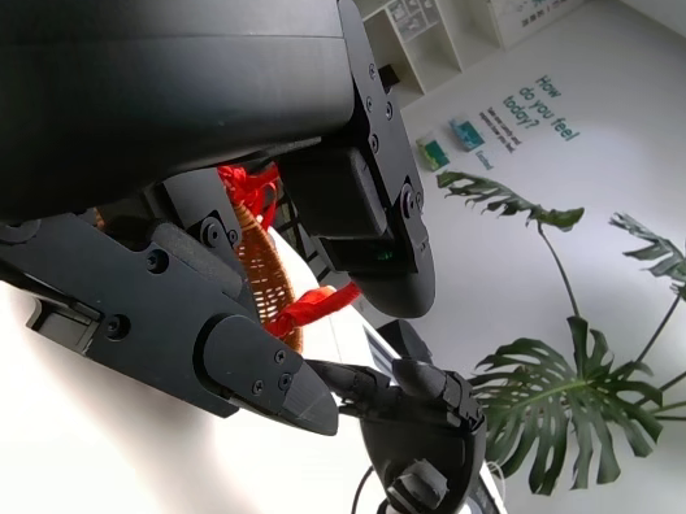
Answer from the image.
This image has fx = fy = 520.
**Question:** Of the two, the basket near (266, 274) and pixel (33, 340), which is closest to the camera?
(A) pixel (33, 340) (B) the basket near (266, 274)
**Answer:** (A) pixel (33, 340)

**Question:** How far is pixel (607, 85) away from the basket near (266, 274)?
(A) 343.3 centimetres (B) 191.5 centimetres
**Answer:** (A) 343.3 centimetres

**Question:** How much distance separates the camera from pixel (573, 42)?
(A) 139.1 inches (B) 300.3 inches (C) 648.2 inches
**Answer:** (A) 139.1 inches

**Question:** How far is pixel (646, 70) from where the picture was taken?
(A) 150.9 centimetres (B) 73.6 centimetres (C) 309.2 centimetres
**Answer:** (C) 309.2 centimetres

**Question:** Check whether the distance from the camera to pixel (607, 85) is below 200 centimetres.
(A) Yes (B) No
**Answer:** (B) No

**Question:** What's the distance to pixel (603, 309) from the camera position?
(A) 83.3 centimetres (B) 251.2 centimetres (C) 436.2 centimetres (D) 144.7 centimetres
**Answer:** (B) 251.2 centimetres

